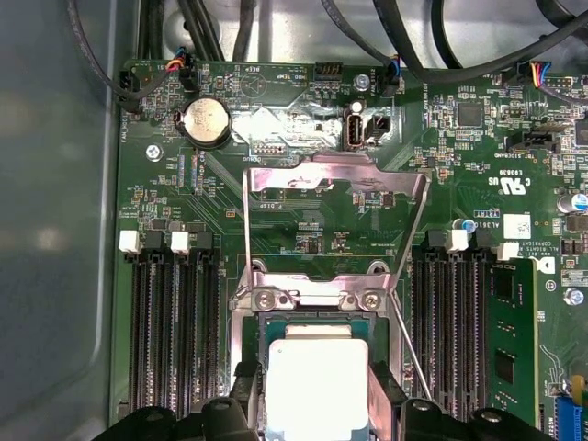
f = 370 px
**Less than 20 centimetres from the camera: is that where the cpu located at (318, 378) is?
1. No
2. Yes**
2.

**Say how far pixel (412, 358) is from pixel (430, 372). Answer in centimeters.**
1.0 centimetres

**If I'm looking through this camera, how far away is the green motherboard located at (303, 230)?
1. 8.4 centimetres
2. 32.5 centimetres
3. 4.3 centimetres
4. 16.6 centimetres**
4.

**distance from camera to pixel (430, 372)?
1. 6.8 centimetres
2. 4.4 centimetres
3. 16.2 centimetres
4. 10.5 centimetres**
3.

**Please tell me the depth of pixel (412, 358) as seen from the camera.
1. 9.3 centimetres
2. 16.1 centimetres
3. 49.0 centimetres
4. 28.1 centimetres**
2.

**I want to know how far pixel (345, 231) is from the camera.
1. 78.6 centimetres
2. 36.2 centimetres
3. 7.7 centimetres
4. 16.6 centimetres**
4.

